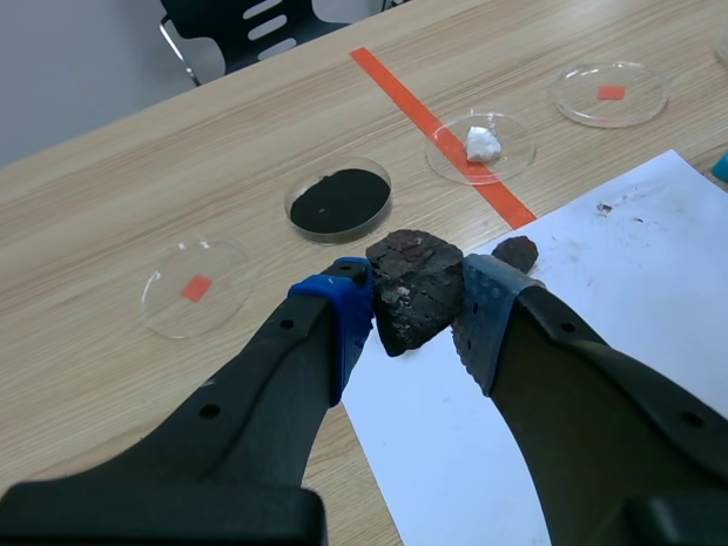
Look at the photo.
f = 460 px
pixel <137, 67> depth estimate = 1029 mm
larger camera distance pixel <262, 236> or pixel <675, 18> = pixel <675, 18>
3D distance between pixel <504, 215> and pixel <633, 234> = 87 mm
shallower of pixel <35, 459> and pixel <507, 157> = pixel <35, 459>
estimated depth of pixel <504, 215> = 343 mm
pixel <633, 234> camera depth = 310 mm
